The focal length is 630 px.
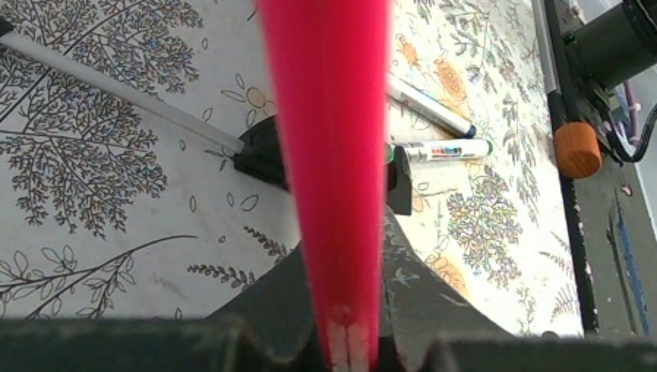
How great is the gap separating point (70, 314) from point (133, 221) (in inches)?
1.30

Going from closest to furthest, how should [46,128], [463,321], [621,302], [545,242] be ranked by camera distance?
1. [463,321]
2. [46,128]
3. [545,242]
4. [621,302]

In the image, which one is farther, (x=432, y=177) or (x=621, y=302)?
(x=621, y=302)

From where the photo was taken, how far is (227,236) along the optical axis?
21.1 centimetres

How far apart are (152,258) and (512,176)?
251 mm

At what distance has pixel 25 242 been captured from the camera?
16.5 centimetres

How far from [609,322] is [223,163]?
0.275 metres

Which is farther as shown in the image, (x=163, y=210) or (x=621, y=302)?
(x=621, y=302)

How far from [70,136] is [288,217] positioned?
8.1 centimetres

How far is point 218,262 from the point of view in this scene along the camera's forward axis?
0.668 feet

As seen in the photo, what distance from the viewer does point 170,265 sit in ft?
0.628

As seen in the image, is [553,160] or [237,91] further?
[553,160]

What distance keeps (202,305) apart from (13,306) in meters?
0.053

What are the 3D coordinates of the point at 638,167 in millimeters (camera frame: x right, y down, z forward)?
(286, -17, 563)

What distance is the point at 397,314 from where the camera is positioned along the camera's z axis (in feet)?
0.270

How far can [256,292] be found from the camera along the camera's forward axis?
0.306 ft

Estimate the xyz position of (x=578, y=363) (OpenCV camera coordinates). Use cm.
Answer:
(1.3, 0.9, 3.2)

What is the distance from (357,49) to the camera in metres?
0.046

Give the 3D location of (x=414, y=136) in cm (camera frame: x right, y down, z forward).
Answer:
(4.4, -2.5, 31.9)

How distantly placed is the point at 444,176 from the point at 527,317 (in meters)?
0.082

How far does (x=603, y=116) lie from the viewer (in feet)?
1.710

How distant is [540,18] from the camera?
0.568 metres

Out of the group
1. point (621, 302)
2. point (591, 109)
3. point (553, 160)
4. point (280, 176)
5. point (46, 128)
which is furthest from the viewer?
point (591, 109)
